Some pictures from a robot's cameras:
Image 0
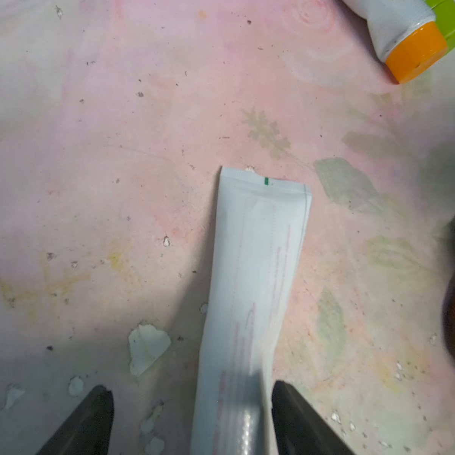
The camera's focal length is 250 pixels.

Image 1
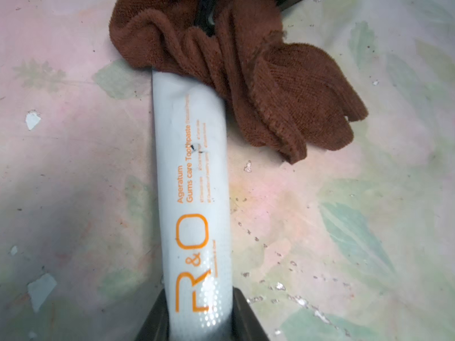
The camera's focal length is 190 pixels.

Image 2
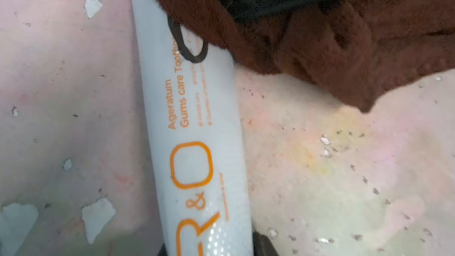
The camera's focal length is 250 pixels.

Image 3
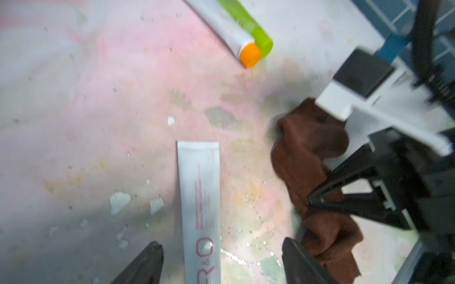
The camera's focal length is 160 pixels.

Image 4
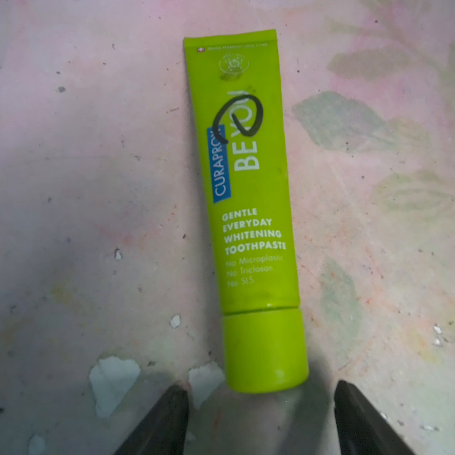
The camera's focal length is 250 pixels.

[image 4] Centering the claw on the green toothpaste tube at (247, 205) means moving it 0.6 cm to the left and 5.6 cm up.
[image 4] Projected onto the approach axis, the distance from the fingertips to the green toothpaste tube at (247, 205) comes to 2.6 cm.
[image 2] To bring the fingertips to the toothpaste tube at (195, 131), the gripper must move 0.8 cm to the left, 3.9 cm up and 0.7 cm forward.
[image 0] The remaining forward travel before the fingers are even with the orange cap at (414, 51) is 13.8 cm.
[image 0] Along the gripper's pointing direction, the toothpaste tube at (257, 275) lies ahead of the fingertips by 3.6 cm.
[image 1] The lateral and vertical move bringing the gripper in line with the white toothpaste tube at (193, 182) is 0.4 cm to the left and 4.5 cm up.
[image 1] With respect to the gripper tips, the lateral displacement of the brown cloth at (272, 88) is 3.6 cm to the right.
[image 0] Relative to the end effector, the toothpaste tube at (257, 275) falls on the right.
